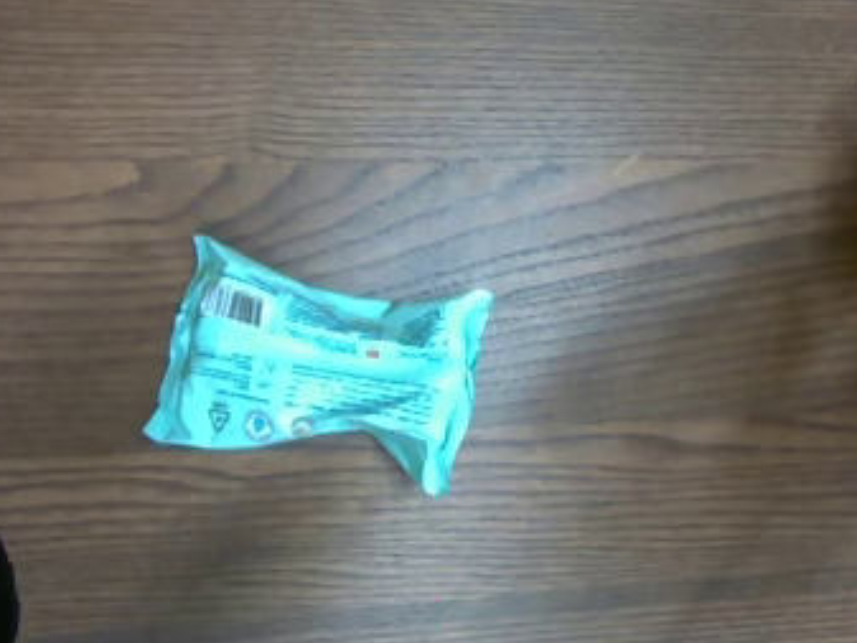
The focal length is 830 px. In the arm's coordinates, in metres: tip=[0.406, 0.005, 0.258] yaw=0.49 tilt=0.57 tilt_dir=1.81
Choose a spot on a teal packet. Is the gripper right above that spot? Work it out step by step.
Teal packet: pixel (301, 362)
Where the gripper would land: (339, 431)
Error right in the image ≈ -0.015 m
Error up in the image ≈ 0.027 m
Image right, in the arm's axes = (cos(yaw), sin(yaw)) = (cos(0.49), sin(0.49)) = (0.882, 0.471)
Image up, in the arm's axes = (-sin(yaw), cos(yaw)) = (-0.471, 0.882)
Move = error right × image right + error up × image up = -0.015 × (0.882, 0.471) + 0.027 × (-0.471, 0.882) = (-0.026, 0.017) m
New position = tip + move = (0.406, 0.005) + (-0.026, 0.017) = (0.380, 0.022) m
Distance to move = √((-0.026)² + 0.017²) = 0.031 m
Lined up (within 0.02 m)? 0.031 ≥ 0.02, so no
